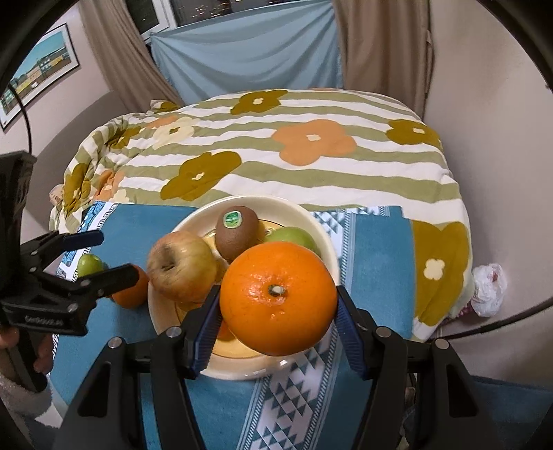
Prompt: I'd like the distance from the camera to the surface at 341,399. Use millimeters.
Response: It's 143 millimeters away.

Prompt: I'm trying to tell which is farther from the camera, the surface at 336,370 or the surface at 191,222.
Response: The surface at 191,222.

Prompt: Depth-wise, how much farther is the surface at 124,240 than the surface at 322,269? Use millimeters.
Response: 199 millimeters farther.

